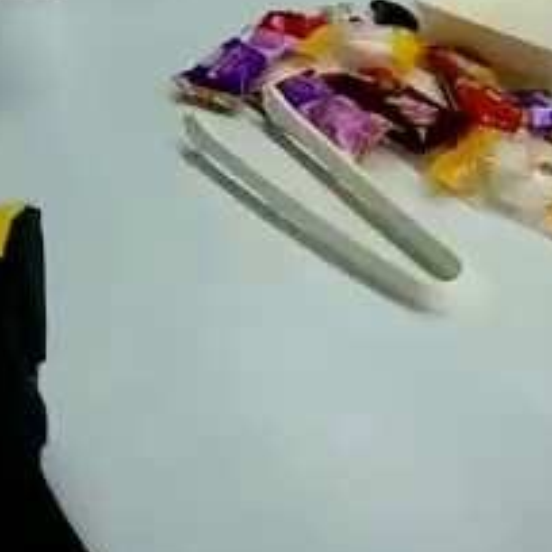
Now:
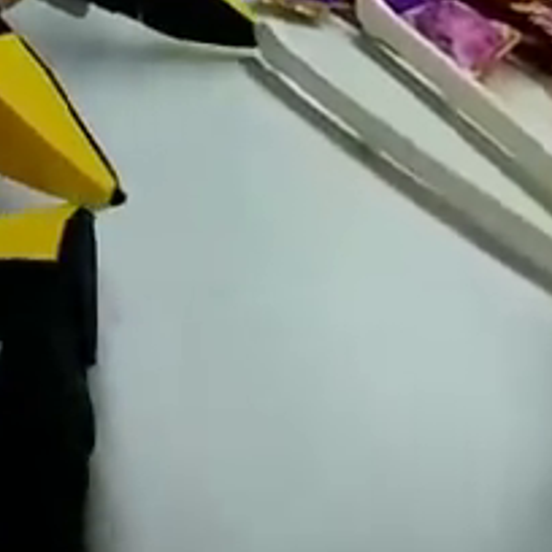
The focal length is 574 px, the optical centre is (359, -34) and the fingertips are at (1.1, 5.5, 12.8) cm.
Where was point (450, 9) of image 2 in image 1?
[336, 103]
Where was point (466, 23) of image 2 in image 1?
[349, 114]
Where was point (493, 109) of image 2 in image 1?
[365, 181]
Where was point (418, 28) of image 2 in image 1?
[310, 119]
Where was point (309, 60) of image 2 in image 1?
[226, 143]
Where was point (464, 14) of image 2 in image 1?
[347, 108]
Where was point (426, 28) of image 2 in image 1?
[316, 119]
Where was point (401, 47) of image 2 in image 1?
[297, 132]
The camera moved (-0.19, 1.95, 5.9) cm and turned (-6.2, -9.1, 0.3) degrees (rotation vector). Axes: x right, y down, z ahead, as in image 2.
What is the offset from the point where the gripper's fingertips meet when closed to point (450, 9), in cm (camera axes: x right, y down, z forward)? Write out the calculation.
Match in image 1: (336, 103)
Lens distortion: too large to triangulate
Depth by eye ≈ 20.8 cm
Right of the camera = (x − centre x) × depth ÷ focal length = (450 − 359) × 20.8 ÷ 574 = 3.3 cm
Down from the camera = (y − centre y) × depth ÷ focal length = (9 − (-34)) × 20.8 ÷ 574 = 1.6 cm
Offset = (right, down, depth) − fingertips = (3.3, 1.6, 20.8) − (1.1, 5.5, 12.8) = (2.2, -3.9, 8.0) cm
Would the fingertips close on that exact spot? no
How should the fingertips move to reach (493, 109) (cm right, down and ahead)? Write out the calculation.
Match in image 1: (365, 181)
Lens distortion: too large to triangulate
Depth by eye ≈ 16.4 cm
Right of the camera ≈ 4.0 cm
Down from the camera ≈ 4.3 cm
Offset = (right, down, depth) − fingertips = (4.0, 4.3, 16.4) − (1.1, 5.5, 12.8) = (2.9, -1.2, 3.6) cm
Would the fingertips close on that exact spot? no
